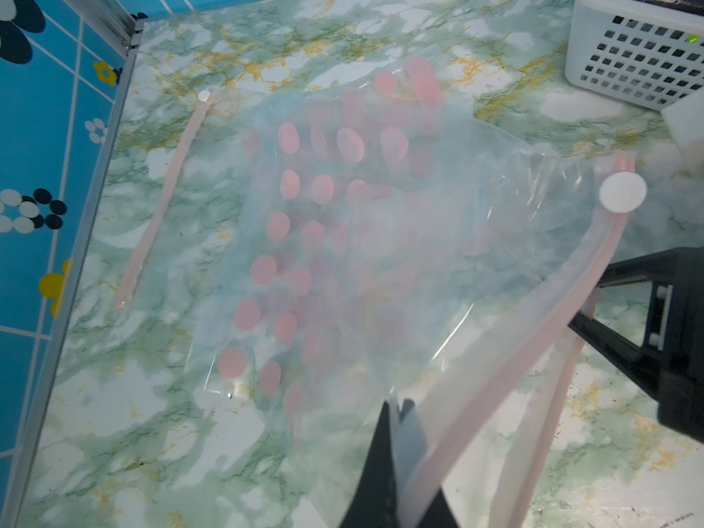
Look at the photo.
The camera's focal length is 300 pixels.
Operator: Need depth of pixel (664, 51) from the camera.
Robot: 20.5 cm
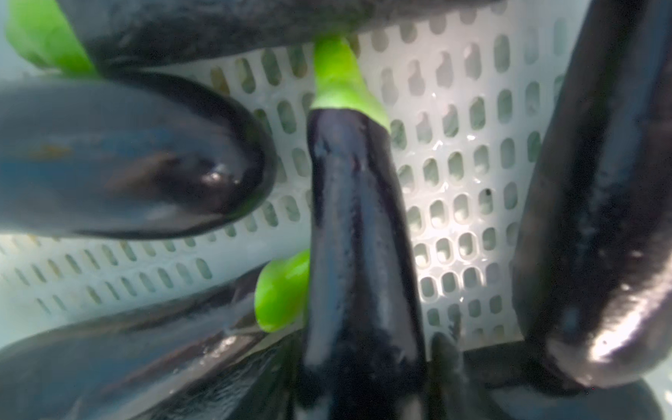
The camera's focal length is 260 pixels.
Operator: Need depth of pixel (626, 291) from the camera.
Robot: 6.3 cm
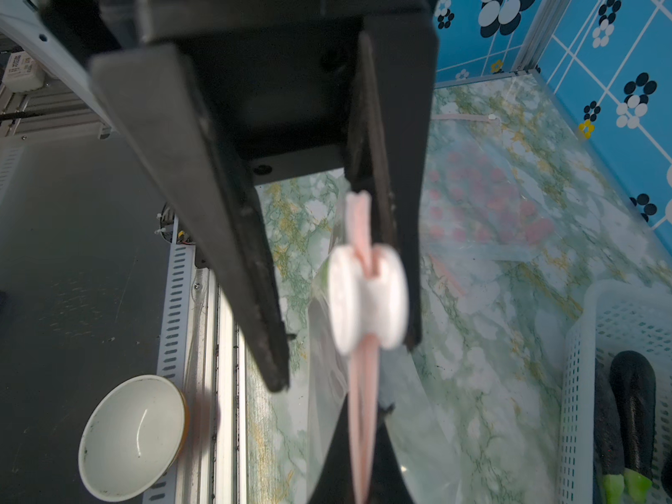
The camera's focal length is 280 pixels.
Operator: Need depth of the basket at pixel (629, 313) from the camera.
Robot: 34.5 cm
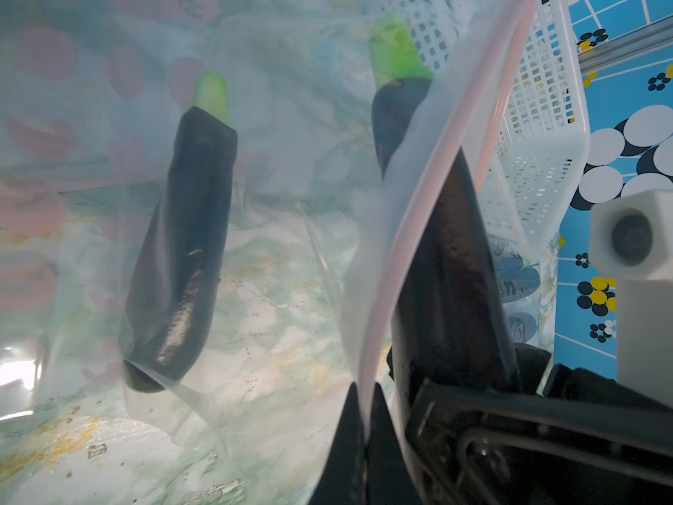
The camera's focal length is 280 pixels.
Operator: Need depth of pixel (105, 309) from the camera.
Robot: 20.2 cm
